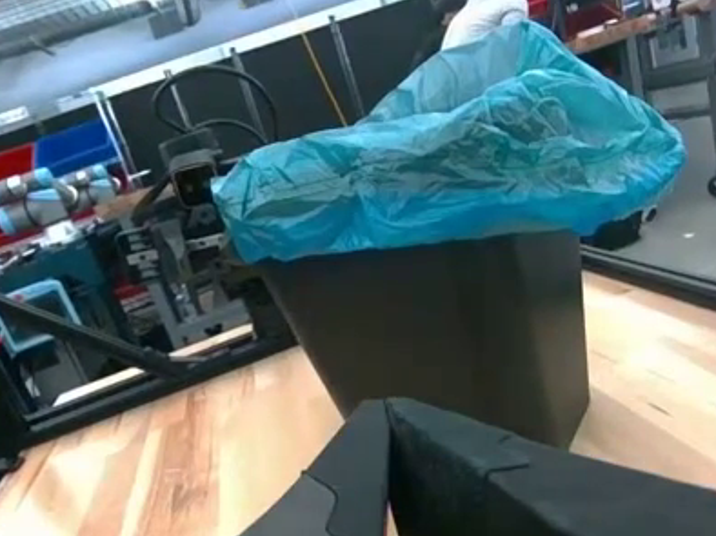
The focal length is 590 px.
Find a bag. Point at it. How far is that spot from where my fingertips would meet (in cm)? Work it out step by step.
Where the fingertips would meet: at (384, 421), depth ≈ 10.9 cm
Bag: at (509, 146), depth ≈ 27.2 cm
Ahead = object depth - fingertip depth = 27.2 - 10.9 = 16.3 cm
Right of the fingertips ≈ 7.4 cm
Down from the fingertips ≈ -10.0 cm
Distance = sqrt(ahead^2 + right^2 + down^2) = sqrt(16.3^2 + 7.4^2 + (-10.0)^2) = 20.5 cm
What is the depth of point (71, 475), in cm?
63.5
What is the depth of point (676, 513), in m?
0.051
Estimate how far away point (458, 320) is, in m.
0.323
